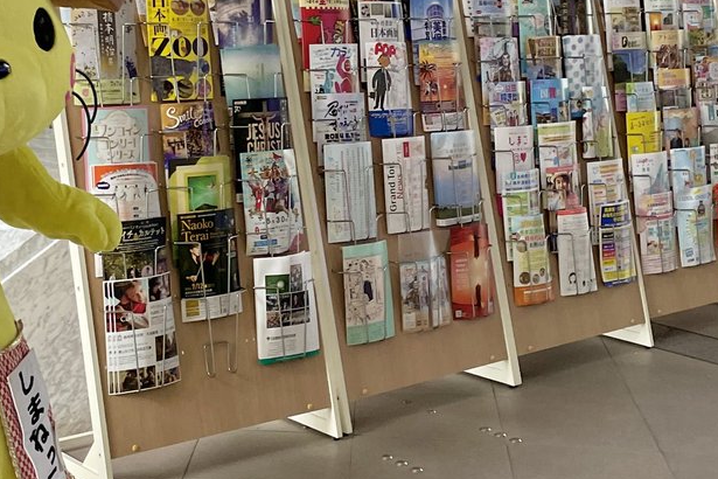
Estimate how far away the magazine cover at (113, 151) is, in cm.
317.2
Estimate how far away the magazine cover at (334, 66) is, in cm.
355.3
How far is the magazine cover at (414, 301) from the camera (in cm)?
370.5
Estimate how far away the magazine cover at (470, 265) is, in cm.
383.8
